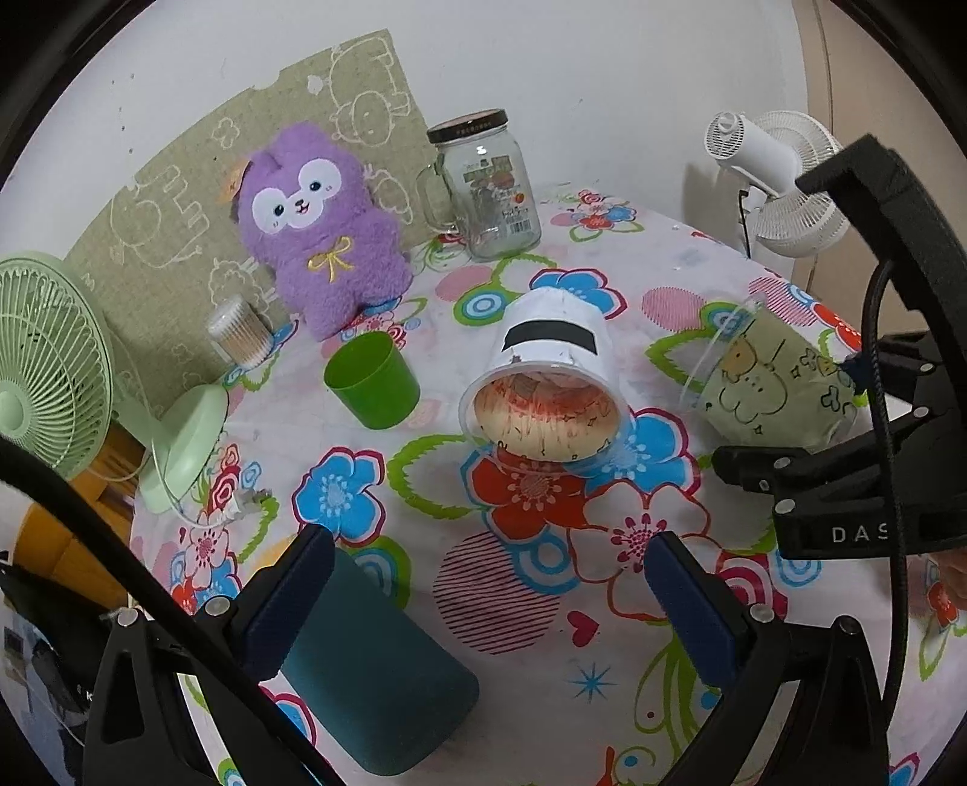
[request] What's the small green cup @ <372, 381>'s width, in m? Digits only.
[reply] 0.048
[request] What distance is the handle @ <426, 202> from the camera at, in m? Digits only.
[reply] 0.375
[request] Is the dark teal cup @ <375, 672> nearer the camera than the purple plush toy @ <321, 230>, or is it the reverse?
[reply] dark teal cup
